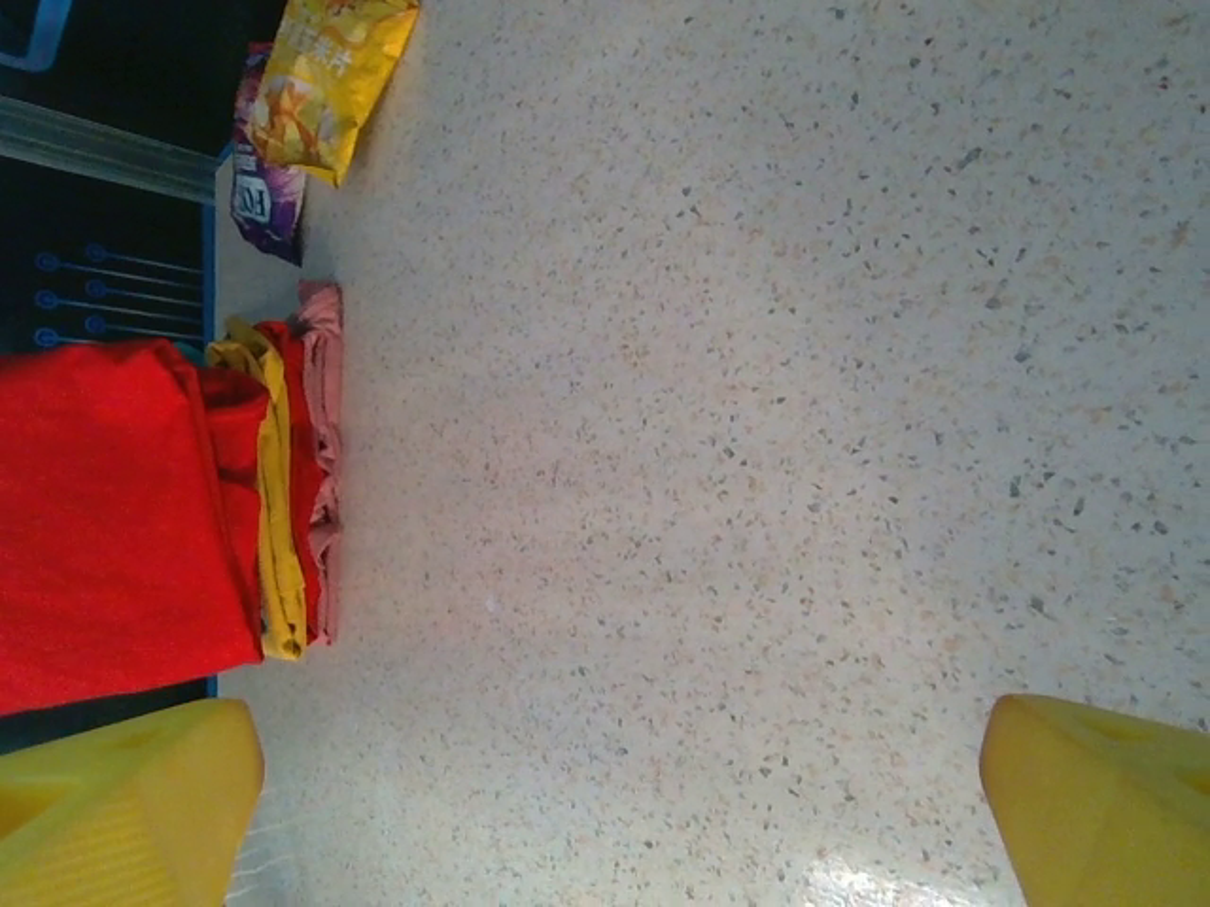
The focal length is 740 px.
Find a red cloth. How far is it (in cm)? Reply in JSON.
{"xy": [127, 448], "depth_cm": 41.7}
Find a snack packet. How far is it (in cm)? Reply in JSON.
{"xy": [337, 48], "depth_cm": 46.1}
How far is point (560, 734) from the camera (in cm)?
33.5
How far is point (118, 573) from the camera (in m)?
0.424
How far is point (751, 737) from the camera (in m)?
0.262
